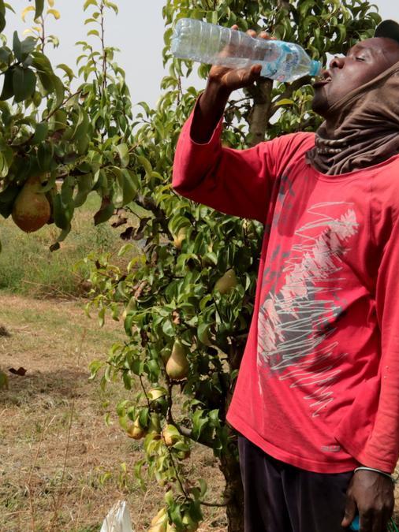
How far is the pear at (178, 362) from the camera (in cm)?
280.9
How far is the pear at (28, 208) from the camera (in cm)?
137.7
